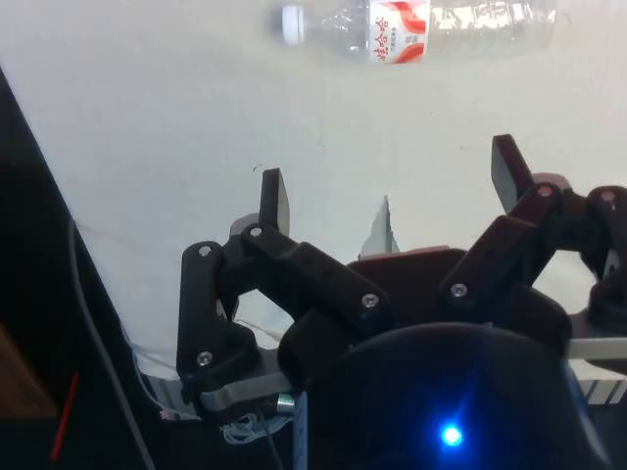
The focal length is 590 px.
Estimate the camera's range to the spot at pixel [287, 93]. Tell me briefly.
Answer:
Roughly 598 millimeters.
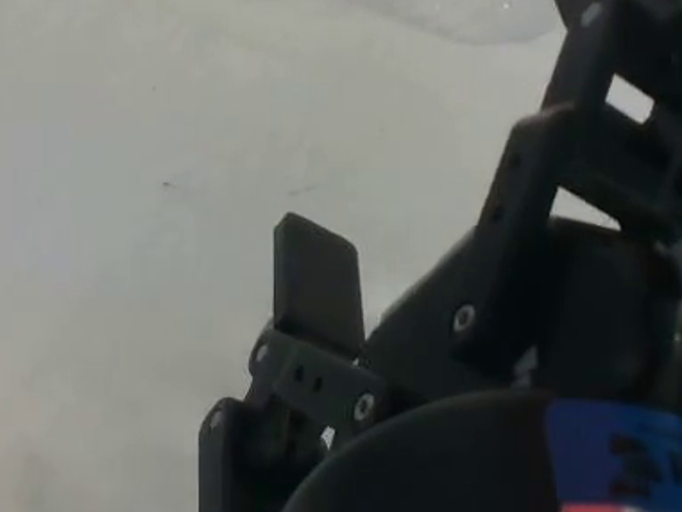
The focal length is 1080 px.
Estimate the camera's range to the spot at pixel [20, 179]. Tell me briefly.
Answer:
Roughly 412 millimeters.
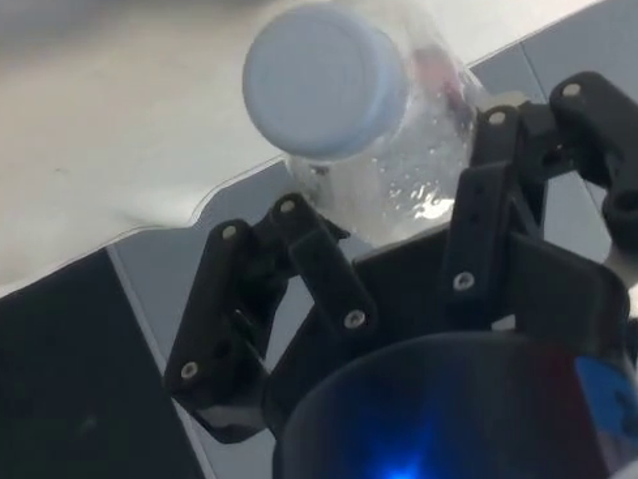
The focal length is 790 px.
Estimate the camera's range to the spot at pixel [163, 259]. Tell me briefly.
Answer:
Roughly 1419 millimeters.
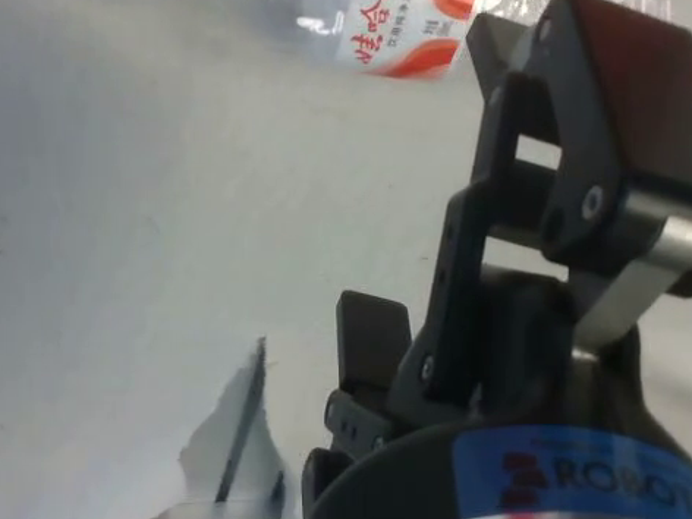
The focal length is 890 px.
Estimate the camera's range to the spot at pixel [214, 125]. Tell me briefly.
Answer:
Roughly 407 millimeters.
